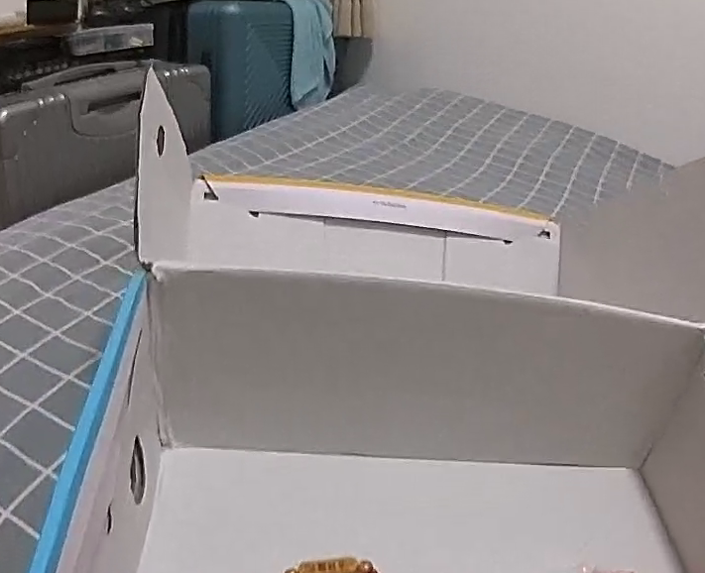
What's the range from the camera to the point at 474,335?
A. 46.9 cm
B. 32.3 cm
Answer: B.
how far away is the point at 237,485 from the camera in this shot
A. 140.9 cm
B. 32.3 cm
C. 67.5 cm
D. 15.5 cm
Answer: B.
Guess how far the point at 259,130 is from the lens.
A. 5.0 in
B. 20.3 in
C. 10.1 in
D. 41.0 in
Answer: D.
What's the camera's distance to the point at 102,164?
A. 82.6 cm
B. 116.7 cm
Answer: A.
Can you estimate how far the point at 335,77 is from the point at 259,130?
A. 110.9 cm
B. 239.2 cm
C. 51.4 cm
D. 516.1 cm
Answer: C.
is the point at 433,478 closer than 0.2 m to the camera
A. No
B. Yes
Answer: A.
